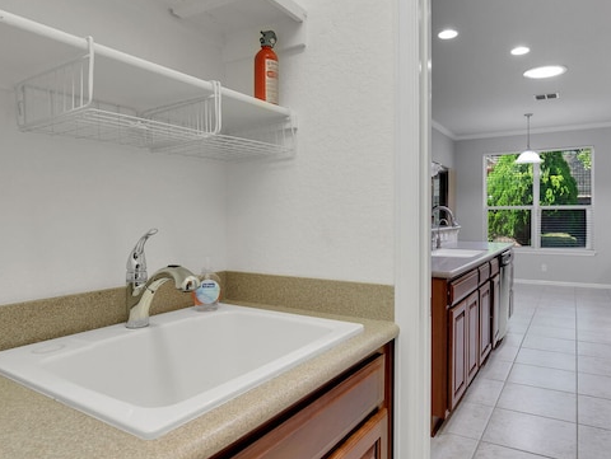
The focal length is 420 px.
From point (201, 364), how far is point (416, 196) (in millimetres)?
765

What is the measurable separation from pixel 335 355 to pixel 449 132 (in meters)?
6.33

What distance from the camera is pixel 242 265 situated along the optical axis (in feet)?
4.96

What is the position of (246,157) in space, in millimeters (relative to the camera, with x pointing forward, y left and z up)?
(1456, 199, 251)

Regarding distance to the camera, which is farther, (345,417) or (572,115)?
(572,115)

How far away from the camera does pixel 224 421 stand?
2.05 ft

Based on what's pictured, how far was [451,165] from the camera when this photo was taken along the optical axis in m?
6.78

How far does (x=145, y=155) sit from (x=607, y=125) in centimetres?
666

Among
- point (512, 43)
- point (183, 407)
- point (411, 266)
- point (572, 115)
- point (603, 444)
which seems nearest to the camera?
point (183, 407)

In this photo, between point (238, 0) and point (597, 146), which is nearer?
point (238, 0)

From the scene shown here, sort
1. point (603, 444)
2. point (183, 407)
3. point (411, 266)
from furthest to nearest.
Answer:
point (603, 444), point (411, 266), point (183, 407)

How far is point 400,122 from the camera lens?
1147 mm

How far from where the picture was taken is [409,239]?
1.15 metres

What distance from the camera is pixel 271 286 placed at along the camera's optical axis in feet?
4.66

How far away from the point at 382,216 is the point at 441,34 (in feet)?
8.19

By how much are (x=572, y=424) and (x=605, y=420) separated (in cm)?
21

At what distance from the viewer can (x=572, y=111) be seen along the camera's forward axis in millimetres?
5120

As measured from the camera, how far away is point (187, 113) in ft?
4.05

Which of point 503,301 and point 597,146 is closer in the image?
point 503,301

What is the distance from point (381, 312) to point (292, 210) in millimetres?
436

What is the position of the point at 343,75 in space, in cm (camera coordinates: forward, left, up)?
(126, -12, 47)

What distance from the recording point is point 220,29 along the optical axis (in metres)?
1.46

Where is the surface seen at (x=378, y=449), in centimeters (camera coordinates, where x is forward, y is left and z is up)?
(107, -19, -56)
